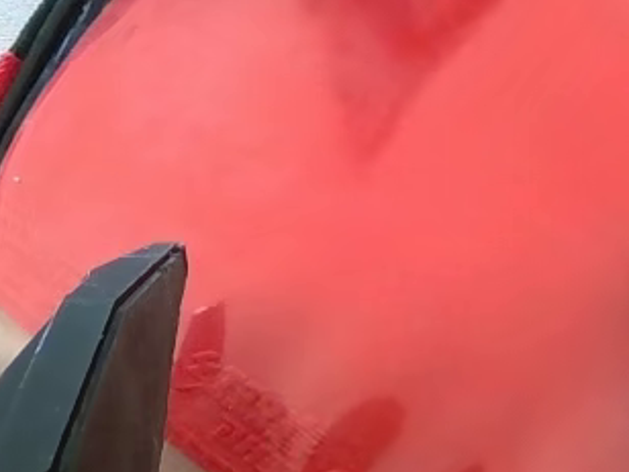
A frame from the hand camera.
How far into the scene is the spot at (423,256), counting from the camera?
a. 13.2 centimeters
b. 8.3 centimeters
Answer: a
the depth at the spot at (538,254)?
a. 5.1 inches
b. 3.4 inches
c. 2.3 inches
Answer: a
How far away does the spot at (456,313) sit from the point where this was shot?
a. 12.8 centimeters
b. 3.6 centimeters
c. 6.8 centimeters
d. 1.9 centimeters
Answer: a
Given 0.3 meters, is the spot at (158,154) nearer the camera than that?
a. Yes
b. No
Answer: a
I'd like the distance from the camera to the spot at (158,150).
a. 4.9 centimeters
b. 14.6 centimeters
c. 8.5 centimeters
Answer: b
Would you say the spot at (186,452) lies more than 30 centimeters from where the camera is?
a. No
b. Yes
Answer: a
